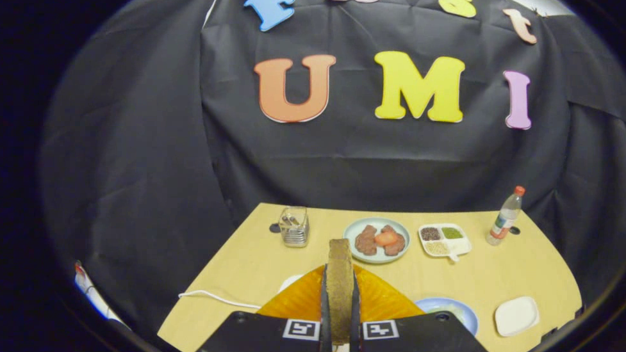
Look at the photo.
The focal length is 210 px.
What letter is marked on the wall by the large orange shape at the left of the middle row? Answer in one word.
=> U
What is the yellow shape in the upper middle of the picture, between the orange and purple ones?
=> It is a large yellow letter M.
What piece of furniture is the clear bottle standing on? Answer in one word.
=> Table
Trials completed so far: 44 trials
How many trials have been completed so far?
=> 44 trials
distance from camera to the point at column 431, row 211 (metres)? A rough figure will do.
=> 0.80
